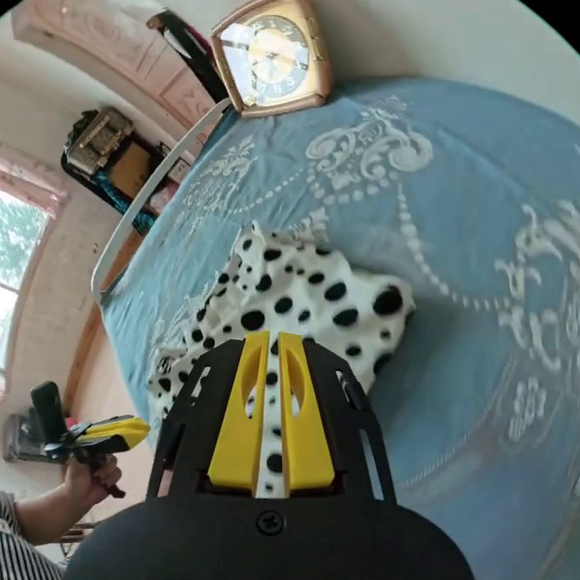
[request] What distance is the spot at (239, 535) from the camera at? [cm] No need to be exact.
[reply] The camera is 3 cm from the spot at (239, 535).
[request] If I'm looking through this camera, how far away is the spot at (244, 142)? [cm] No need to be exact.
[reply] Maybe 69 cm.
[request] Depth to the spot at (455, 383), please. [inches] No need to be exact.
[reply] 8 in from the camera.
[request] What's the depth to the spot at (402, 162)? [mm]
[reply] Roughly 350 mm from the viewpoint.
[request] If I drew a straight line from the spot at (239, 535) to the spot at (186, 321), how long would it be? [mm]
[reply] ~454 mm
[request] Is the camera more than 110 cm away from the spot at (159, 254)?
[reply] no
